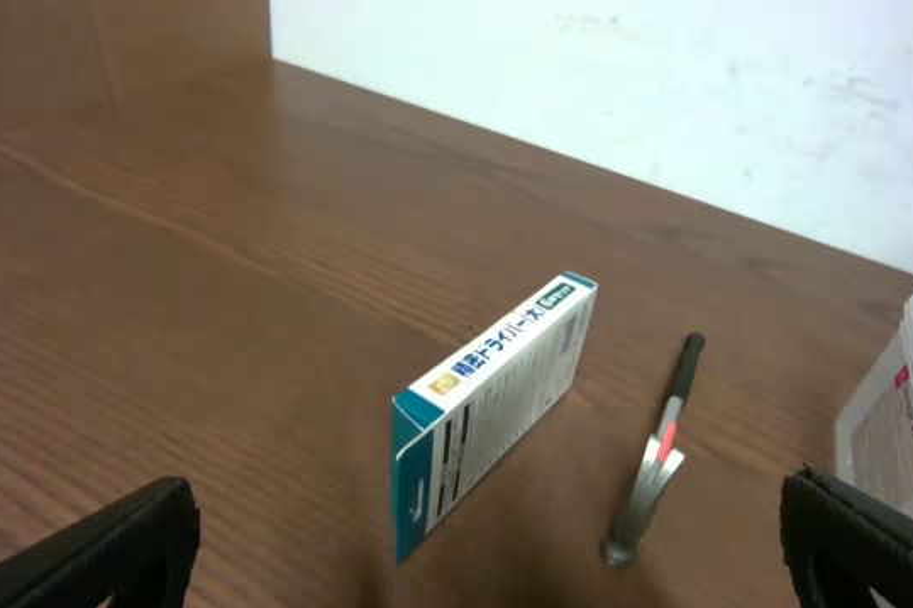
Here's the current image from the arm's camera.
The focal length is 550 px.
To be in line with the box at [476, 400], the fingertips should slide 0.5 inches to the left.
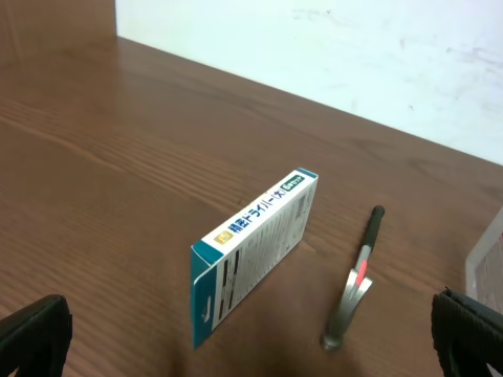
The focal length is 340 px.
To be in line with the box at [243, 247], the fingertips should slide 0.5 inches to the left.
